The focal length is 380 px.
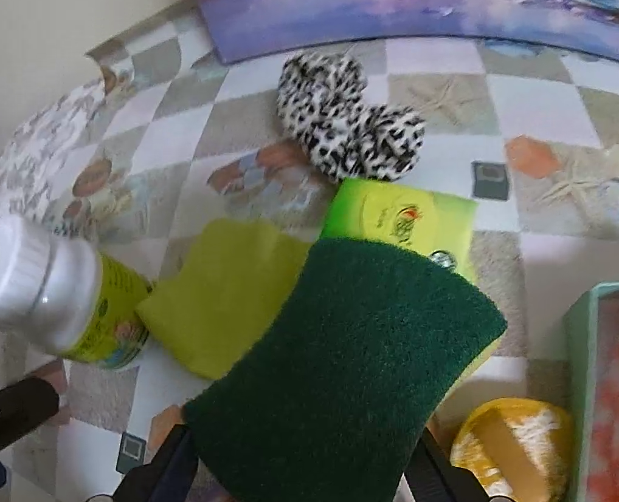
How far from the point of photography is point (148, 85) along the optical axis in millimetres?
341

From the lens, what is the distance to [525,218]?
0.165 meters

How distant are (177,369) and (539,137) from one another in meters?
0.244

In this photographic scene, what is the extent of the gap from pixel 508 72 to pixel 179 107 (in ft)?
0.844

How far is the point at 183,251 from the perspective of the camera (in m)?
0.217

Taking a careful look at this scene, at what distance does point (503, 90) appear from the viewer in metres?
0.206

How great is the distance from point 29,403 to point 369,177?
0.175 metres

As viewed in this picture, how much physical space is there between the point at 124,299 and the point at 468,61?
265mm

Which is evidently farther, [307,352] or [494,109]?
[494,109]

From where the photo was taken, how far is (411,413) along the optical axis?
8.9 centimetres

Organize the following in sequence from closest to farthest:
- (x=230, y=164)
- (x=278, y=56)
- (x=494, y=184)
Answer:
(x=494, y=184) → (x=230, y=164) → (x=278, y=56)

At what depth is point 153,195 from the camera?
0.250 metres

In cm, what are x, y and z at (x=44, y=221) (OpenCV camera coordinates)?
(-25.4, -4.3, 29.6)

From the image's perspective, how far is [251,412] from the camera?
0.100 metres

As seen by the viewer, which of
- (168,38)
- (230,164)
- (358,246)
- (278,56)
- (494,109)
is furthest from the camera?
(168,38)

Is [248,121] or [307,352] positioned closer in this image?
[307,352]

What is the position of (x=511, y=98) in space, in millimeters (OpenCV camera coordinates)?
(127, -105, 201)

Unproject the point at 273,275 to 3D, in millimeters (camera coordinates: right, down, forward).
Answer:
(-18, 12, 186)

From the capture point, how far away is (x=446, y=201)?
0.155 meters

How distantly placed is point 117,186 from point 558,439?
324 millimetres

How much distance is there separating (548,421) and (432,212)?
9.8 centimetres

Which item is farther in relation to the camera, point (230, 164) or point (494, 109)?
point (230, 164)

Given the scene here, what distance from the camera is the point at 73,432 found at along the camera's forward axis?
0.601ft
